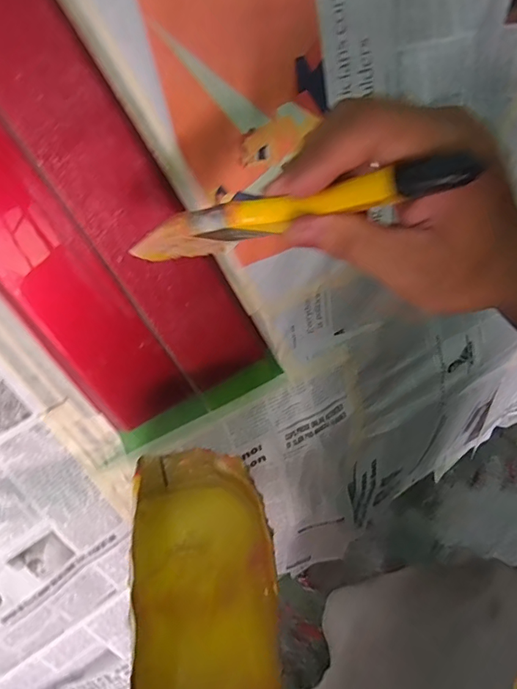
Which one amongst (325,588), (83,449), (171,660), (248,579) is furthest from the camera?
(325,588)

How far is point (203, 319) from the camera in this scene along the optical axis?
404 mm

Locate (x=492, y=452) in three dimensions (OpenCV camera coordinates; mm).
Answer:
(766, 353, 1515)

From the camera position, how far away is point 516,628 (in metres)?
0.277

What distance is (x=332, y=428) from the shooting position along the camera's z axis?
1.759ft

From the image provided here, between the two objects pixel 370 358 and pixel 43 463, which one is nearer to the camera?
pixel 43 463

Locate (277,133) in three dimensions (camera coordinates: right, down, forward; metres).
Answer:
(0.015, -0.171, 0.375)

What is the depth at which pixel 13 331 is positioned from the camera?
0.345m

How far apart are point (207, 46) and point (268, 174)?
0.100m

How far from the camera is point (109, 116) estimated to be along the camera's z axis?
1.014ft

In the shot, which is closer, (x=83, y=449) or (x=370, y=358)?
(x=83, y=449)

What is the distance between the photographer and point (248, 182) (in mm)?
379

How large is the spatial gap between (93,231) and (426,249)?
23.4cm

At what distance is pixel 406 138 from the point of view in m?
0.178

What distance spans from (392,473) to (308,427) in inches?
11.57

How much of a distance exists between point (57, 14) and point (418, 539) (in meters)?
1.446

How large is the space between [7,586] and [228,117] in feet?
1.434

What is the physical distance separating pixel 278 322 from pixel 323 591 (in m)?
1.162

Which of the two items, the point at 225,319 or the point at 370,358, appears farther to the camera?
the point at 370,358

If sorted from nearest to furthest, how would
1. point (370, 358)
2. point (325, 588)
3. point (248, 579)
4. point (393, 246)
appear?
1. point (393, 246)
2. point (248, 579)
3. point (370, 358)
4. point (325, 588)

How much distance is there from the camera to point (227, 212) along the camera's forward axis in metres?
0.224

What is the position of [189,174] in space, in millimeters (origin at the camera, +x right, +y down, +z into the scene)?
(-53, -131, 355)

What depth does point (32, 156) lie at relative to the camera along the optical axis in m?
0.300
